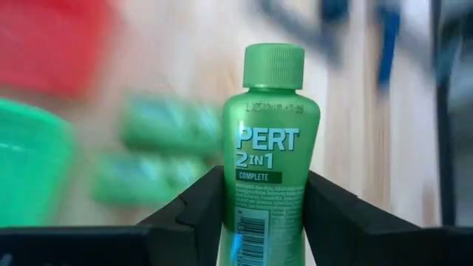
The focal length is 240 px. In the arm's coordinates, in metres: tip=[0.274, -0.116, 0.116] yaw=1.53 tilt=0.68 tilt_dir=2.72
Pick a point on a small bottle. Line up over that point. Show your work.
Small bottle: pixel (270, 154)
Going straight down, the gripper lands at: (260, 177)
Error right in the image ≈ -0.007 m (as if seen from straight overhead; perspective puts the point's pixel right of the landing spot)
Error up in the image ≈ 0.005 m
Image right, in the arm's axes = (cos(yaw), sin(yaw)) = (cos(1.53), sin(1.53)) = (0.041, 0.999)
Image up, in the arm's axes = (-sin(yaw), cos(yaw)) = (-0.999, 0.041)
Move = error right * image right + error up * image up = -0.007 * (0.041, 0.999) + 0.005 * (-0.999, 0.041) = (-0.005, -0.007) m
Target = tip + move = (0.274, -0.116) + (-0.005, -0.007) = (0.269, -0.123) m
Length of the move = sqrt((-0.005)^2 + (-0.007)^2) = 0.009 m
Lined up already (within 0.02 m)? 0.009 < 0.02, so yes
